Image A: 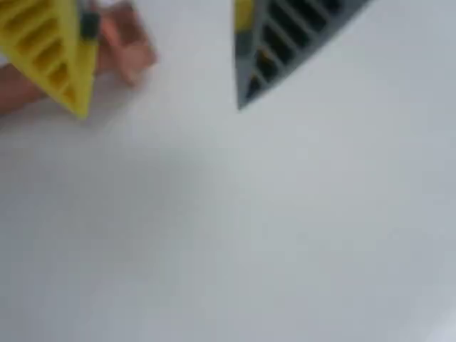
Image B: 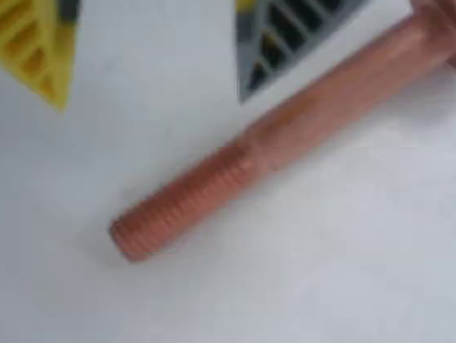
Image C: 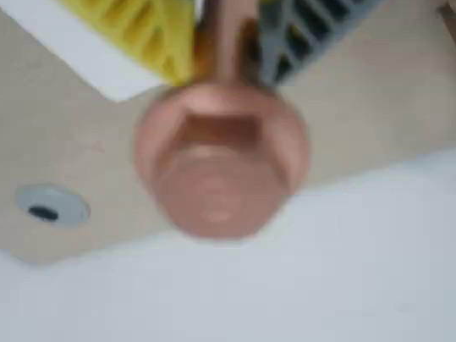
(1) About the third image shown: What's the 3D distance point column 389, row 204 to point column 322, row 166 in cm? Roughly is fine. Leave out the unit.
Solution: 7
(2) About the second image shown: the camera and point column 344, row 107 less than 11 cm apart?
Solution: Nope
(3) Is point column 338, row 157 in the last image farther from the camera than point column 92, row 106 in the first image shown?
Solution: Yep
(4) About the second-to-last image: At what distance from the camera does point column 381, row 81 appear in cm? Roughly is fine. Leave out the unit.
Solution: 14
